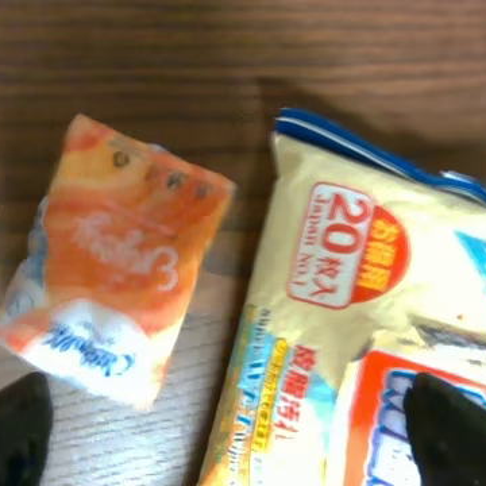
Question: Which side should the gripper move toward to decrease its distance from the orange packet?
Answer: Left.

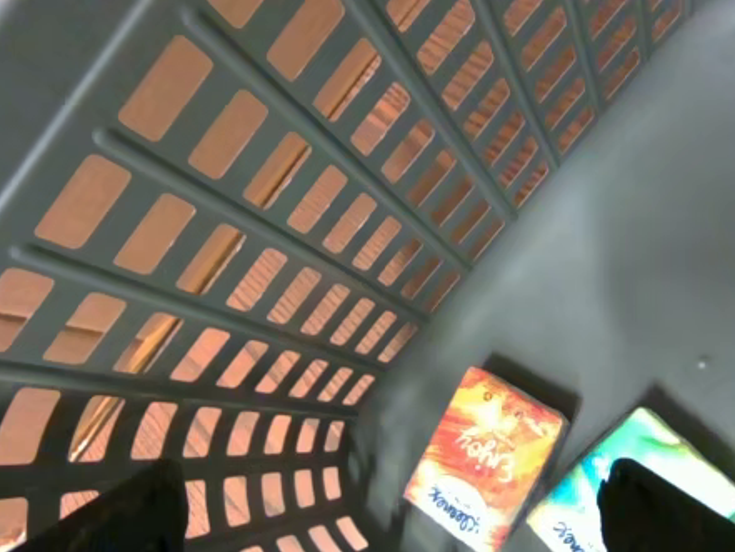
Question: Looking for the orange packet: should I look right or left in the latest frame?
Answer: Right.

